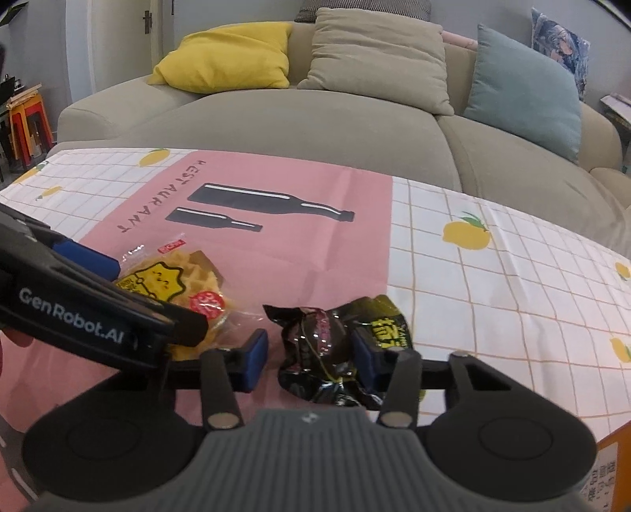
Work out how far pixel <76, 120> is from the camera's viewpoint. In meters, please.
0.512 meters
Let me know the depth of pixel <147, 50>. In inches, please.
70.6 inches
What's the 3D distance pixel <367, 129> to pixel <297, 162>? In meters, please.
0.194 meters
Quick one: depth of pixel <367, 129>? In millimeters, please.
479 millimeters
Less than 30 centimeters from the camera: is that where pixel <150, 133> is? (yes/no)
No
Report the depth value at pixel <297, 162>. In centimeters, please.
36.7 centimeters
